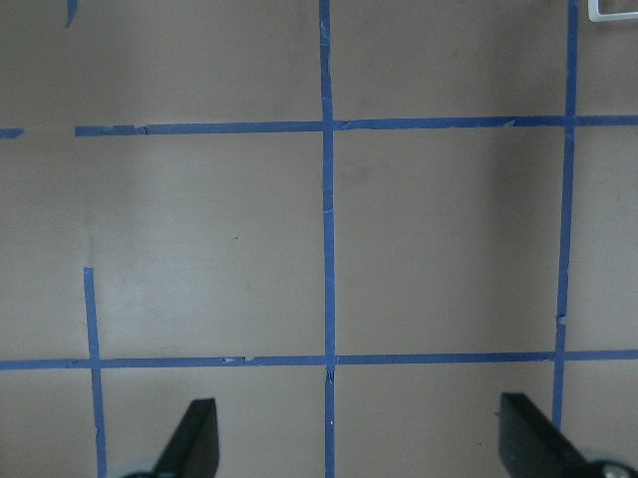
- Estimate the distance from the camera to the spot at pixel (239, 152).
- around 46 centimeters
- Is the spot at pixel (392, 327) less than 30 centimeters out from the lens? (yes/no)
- no
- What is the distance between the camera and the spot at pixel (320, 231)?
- around 47 centimeters
